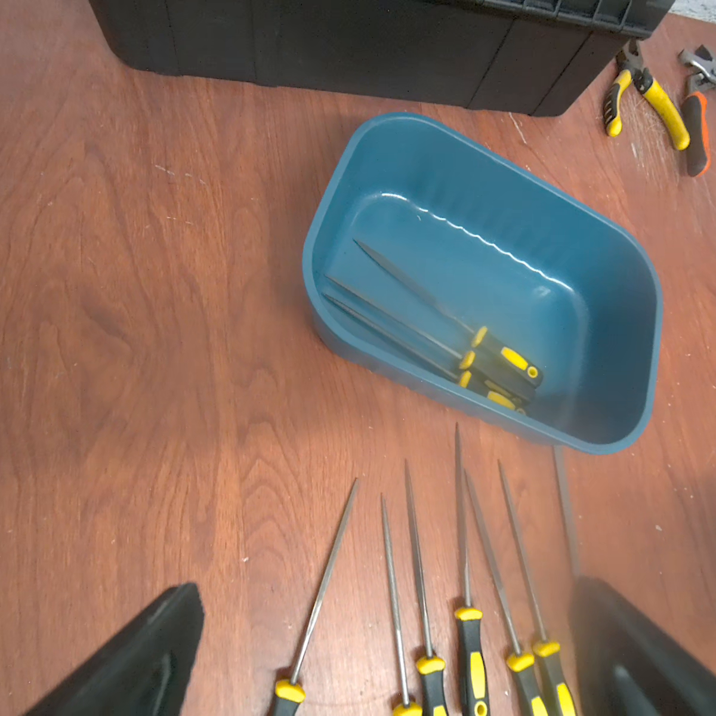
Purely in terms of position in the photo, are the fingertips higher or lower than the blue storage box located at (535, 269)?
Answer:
lower
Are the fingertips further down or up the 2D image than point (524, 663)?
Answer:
up
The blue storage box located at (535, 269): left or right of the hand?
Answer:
right
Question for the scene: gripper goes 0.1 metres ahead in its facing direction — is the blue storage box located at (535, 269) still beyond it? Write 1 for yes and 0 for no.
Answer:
1
